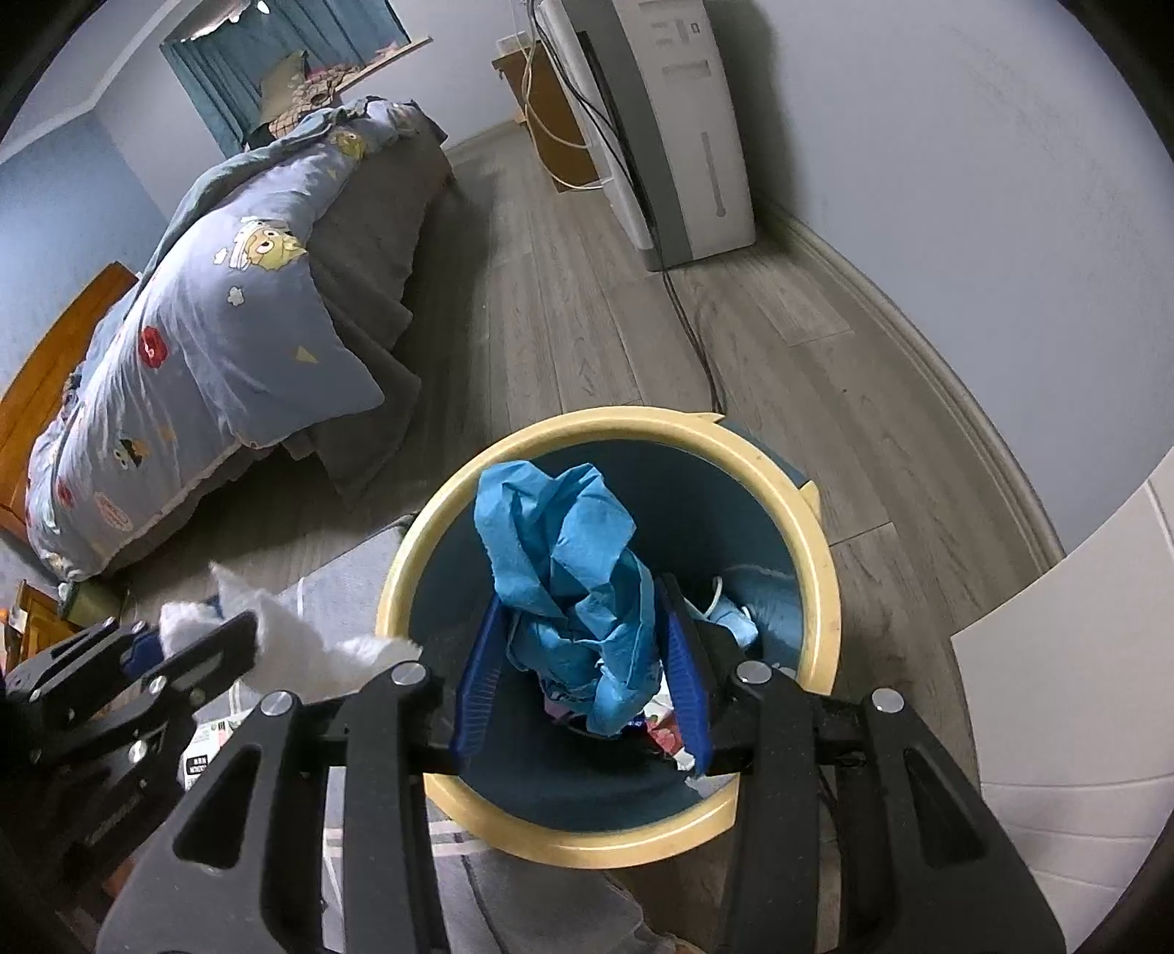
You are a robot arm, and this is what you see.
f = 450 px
Before I do anything, I need to know how wide the crumpled blue paper is.
a. 57 mm
b. 35 mm
b
which is nearer, the crumpled blue paper or the bed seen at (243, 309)
a. the crumpled blue paper
b. the bed
a
